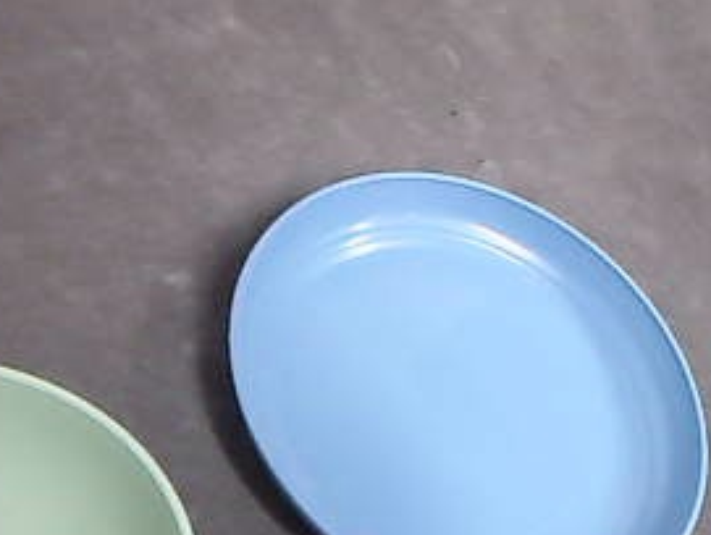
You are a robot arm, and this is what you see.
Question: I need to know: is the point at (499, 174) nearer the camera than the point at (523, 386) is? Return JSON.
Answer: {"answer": false}

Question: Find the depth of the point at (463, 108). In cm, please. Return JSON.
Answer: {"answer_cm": 59.4}

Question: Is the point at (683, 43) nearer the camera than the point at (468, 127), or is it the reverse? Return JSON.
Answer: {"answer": "point at (468, 127)"}

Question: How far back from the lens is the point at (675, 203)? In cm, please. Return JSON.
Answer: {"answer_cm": 61.1}

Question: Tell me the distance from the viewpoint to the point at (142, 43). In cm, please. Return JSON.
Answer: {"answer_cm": 54.0}

